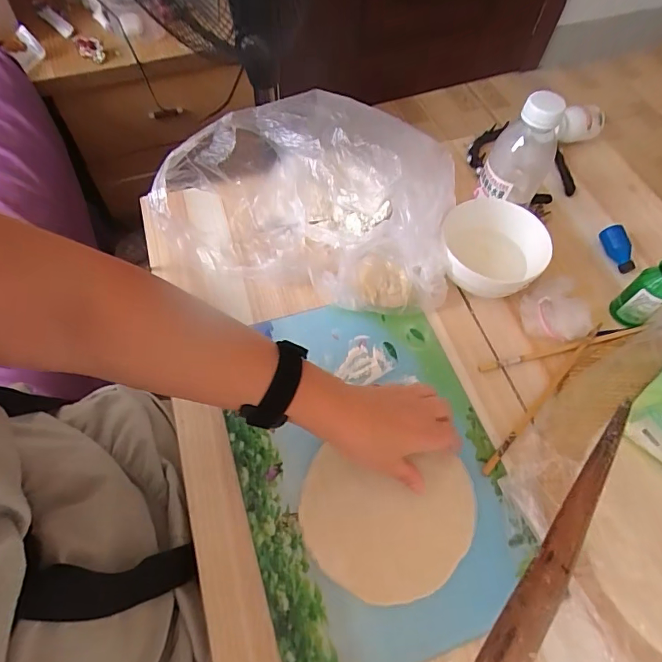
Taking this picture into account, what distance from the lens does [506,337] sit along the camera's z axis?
0.54 m

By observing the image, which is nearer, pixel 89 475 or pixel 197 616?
pixel 89 475

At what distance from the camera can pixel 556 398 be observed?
459mm

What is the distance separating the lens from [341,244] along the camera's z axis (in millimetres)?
566

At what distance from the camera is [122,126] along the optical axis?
109.9cm

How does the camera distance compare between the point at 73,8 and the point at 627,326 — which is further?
the point at 73,8

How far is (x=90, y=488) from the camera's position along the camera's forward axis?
1.067ft

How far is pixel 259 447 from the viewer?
45.2 centimetres

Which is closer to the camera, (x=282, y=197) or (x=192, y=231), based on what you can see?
(x=192, y=231)

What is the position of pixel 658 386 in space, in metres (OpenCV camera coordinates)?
(0.333, 0.056, 0.463)

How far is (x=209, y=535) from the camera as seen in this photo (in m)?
0.41

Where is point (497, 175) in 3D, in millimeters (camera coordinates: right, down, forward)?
(191, -178, 523)

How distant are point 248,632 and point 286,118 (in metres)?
0.49

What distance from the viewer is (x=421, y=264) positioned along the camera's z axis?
502mm

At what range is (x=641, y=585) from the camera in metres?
0.36

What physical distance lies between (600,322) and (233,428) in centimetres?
42.3

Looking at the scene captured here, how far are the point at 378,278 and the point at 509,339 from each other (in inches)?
6.96

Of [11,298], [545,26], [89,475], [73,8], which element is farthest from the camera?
[545,26]

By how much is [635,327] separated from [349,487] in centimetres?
37.5

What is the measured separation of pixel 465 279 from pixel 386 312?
0.09 meters

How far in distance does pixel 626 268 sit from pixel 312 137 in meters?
0.41

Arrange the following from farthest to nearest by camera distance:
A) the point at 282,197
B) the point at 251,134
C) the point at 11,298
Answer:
the point at 282,197
the point at 251,134
the point at 11,298

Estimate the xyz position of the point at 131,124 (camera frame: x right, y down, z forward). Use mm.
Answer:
(-483, -500, 1101)
